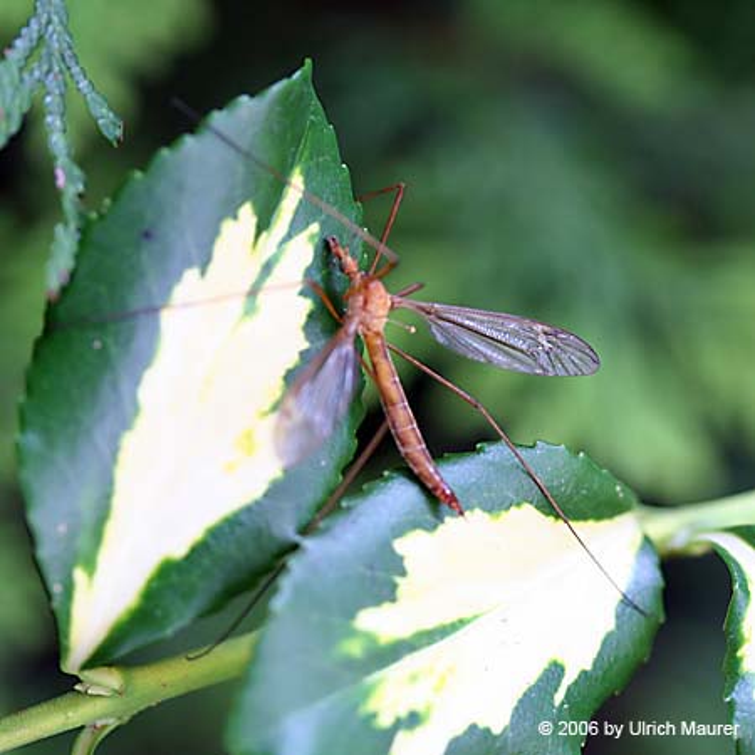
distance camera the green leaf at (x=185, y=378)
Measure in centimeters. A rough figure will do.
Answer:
13
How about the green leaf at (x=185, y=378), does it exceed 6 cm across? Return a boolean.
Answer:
false
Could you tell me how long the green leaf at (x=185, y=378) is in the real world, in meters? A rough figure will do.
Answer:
0.05
